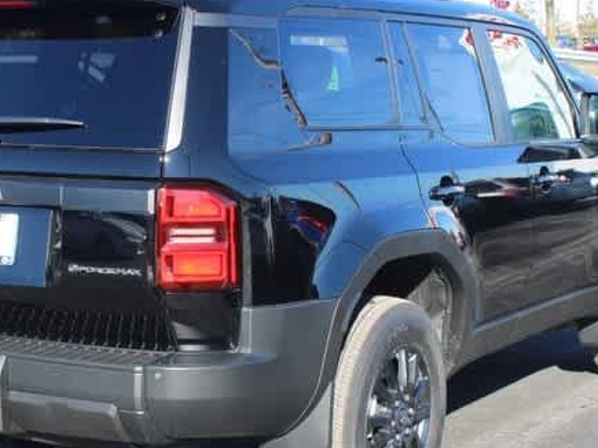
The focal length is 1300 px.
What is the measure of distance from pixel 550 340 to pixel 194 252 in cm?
450

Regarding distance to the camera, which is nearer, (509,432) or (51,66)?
(51,66)

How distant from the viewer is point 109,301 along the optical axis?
12.6 feet

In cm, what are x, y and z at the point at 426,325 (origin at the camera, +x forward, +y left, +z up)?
(468, -46, -36)

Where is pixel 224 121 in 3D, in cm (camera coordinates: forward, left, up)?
(388, 22, 31)

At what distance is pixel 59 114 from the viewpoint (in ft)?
13.2

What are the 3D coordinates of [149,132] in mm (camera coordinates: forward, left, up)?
(3844, 446, 273)

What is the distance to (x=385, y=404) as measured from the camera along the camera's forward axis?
4556 millimetres

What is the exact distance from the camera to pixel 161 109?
3861 millimetres

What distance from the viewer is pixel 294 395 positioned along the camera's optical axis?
401 centimetres

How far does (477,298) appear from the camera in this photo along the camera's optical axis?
5.13m

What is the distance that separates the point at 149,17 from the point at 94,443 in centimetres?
133

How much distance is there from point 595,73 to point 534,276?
34192mm

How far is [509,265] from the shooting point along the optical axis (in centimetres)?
538

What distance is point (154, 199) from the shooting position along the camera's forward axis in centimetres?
376

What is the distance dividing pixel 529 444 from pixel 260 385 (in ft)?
7.05

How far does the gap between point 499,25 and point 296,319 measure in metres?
2.28

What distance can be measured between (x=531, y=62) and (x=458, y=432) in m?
1.71

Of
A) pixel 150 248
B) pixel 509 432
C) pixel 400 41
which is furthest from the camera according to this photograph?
pixel 509 432

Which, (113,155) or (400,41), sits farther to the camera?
(400,41)

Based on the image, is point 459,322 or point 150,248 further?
point 459,322

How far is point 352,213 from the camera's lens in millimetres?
4265

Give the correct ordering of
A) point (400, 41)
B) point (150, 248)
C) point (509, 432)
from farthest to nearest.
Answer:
point (509, 432), point (400, 41), point (150, 248)
